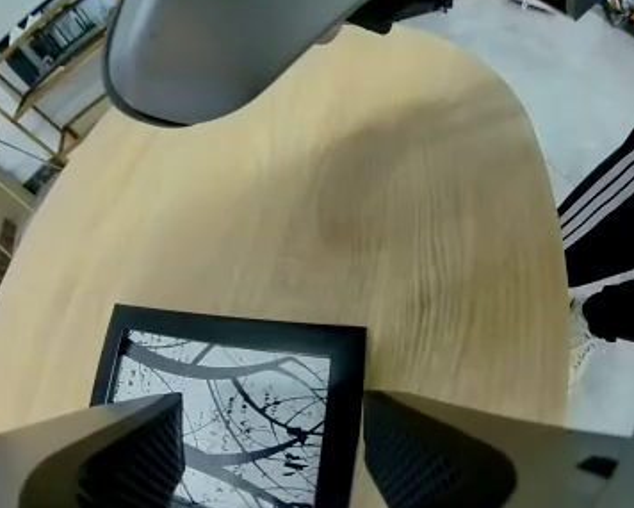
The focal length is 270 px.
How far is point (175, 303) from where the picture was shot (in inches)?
6.03

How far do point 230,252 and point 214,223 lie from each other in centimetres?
2.8

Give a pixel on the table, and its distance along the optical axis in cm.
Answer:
[421, 218], 15.7 cm

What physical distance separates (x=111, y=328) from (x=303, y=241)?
142 millimetres

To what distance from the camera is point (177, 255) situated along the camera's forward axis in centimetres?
16.9

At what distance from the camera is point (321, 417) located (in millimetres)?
122

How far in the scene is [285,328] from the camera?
0.455 ft

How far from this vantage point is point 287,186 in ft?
0.59

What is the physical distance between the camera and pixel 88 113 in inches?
40.03

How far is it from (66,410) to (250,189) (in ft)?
0.70

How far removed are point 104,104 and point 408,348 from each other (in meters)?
1.66

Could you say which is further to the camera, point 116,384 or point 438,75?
point 438,75

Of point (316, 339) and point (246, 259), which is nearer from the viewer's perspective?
point (316, 339)

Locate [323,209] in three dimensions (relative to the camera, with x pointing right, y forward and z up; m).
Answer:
(0.004, 0.169, 0.028)

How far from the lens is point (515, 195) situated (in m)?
0.15

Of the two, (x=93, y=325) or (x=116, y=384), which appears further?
(x=93, y=325)

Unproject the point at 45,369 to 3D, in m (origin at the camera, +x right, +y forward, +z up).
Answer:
(-0.215, 0.141, -0.094)

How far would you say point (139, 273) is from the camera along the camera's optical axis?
16.7cm
